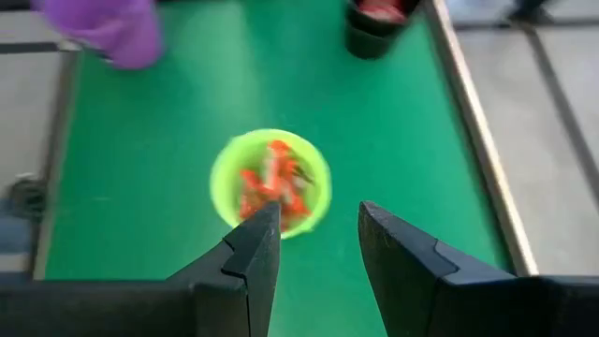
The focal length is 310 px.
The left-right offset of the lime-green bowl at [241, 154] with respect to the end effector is 9 centimeters left.
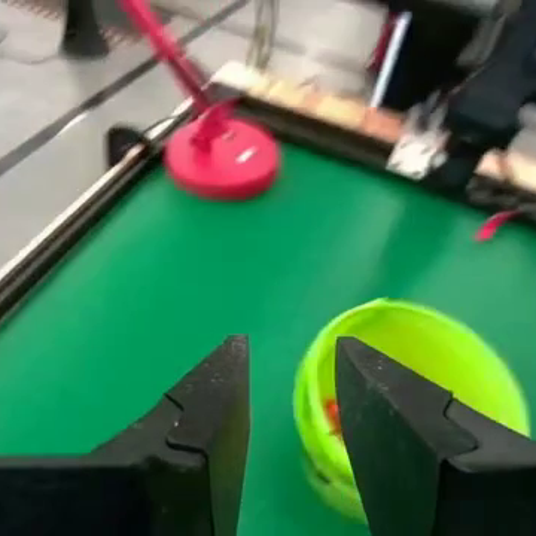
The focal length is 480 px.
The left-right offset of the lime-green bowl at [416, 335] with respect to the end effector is 12 centimeters right.
